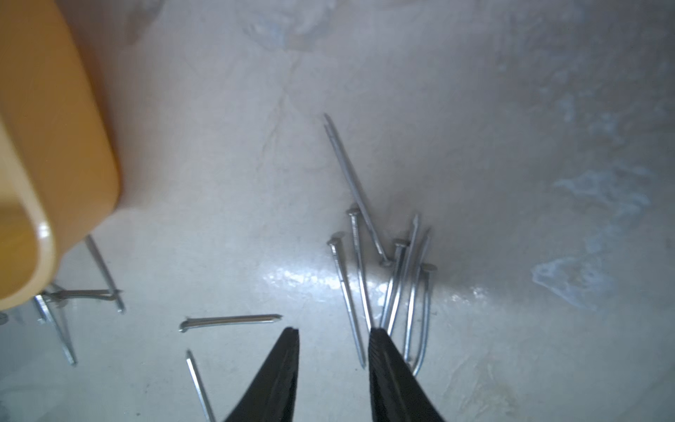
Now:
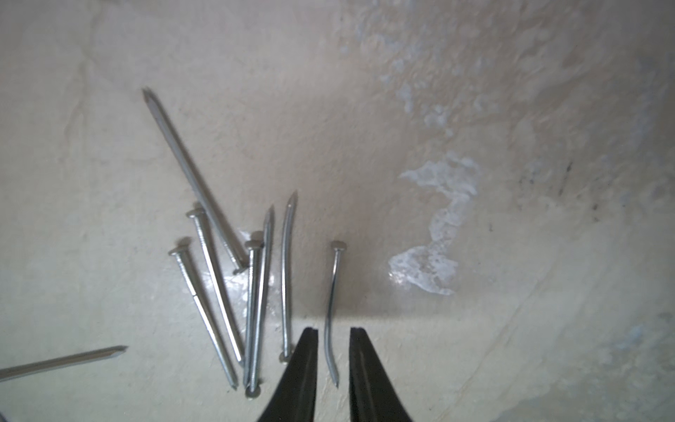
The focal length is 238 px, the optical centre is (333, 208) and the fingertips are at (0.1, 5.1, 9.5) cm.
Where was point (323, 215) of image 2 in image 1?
[464, 219]
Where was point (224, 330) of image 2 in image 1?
[360, 313]
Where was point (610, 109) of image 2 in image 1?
out of view
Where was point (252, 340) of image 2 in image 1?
[385, 326]
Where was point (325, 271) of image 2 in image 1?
[461, 272]
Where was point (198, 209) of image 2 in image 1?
[353, 209]
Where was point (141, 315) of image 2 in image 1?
[296, 292]
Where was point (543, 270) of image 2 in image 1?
out of view
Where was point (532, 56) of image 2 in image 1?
out of view
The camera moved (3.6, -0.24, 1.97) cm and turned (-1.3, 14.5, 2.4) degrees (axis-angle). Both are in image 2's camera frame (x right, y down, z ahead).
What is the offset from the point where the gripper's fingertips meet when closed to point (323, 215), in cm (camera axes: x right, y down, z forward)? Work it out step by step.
In image 1: (464, 219)
Lens distortion: small
Corrected for the turn = (464, 219) rotated by (1.3, -14.5, -2.4) degrees = (394, 209)
Disparity in x = 394 - 323 = 71 px
Pixels from centre = 394 - 333 = 61 px
Depth = (focal length * move right - pixels from centre * move ahead) / disparity = (238 * 3.6 - 61 * 1.97) / 71 = (856.8 - 120.17) / 71 = 736.63 / 71 = 10.4 cm
Right of the camera = (x - centre x) * depth / focal length = (323 - 333) * 10.4 / 238 = -0.4 cm
Down from the camera = (y - centre y) * depth / focal length = (215 - 208) * 10.4 / 238 = 0.3 cm
Offset = (right, down, depth) - fingertips = (-0.4, 0.3, 10.4) - (0.1, 5.1, 9.5) = (-0.5, -4.8, 0.9) cm
Is that point where the fingertips would close? no
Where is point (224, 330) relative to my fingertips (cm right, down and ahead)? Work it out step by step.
In image 1: (360, 313)
Lens distortion: small
Corrected for the turn = (360, 313) rotated by (1.3, -14.5, -2.4) degrees = (304, 307)
Disparity in x = 304 - 224 = 80 px
Pixels from centre = 304 - 333 = -29 px
Depth = (focal length * move right - pixels from centre * move ahead) / disparity = (238 * 3.6 - (-29) * 1.97) / 80 = (856.8 - (-57.13)) / 80 = 913.93 / 80 = 11.4 cm
Right of the camera ≈ -5.2 cm
Down from the camera ≈ 5.4 cm
Offset = (right, down, depth) - fingertips = (-5.2, 5.4, 11.4) - (0.1, 5.1, 9.5) = (-5.3, 0.3, 1.9) cm
Is that point where the fingertips would close? no
